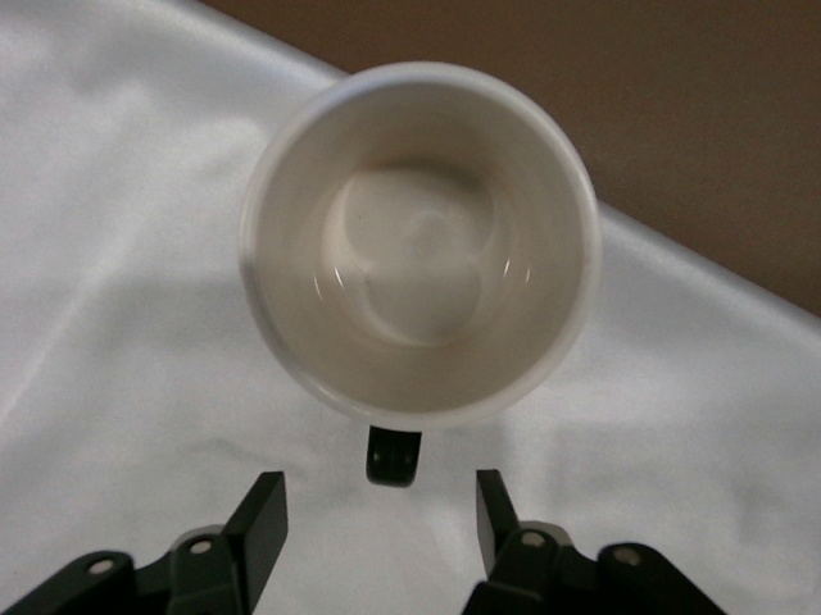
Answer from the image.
The estimated depth of the cup from the camera is 209 millimeters.
The span of the cup from edge to edge is 94 millimeters.
